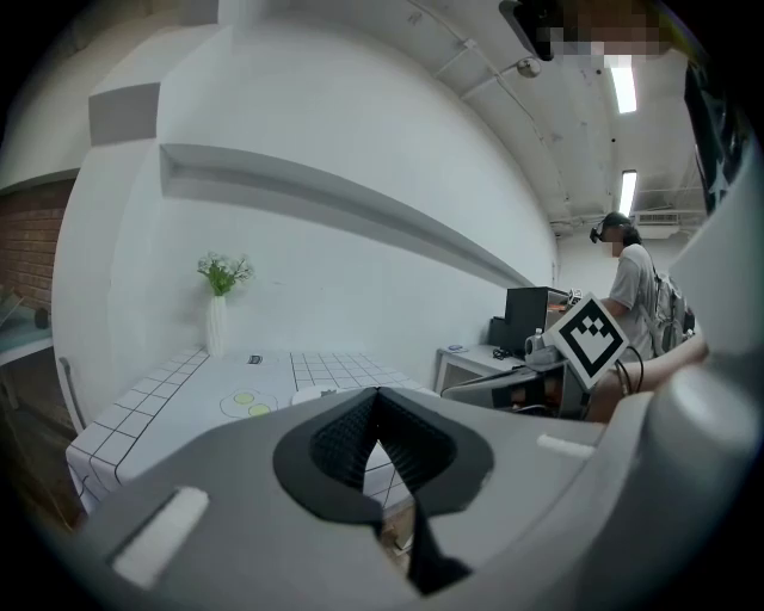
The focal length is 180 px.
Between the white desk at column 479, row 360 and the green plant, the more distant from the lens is the white desk.
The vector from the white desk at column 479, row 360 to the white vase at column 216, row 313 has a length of 128 centimetres.
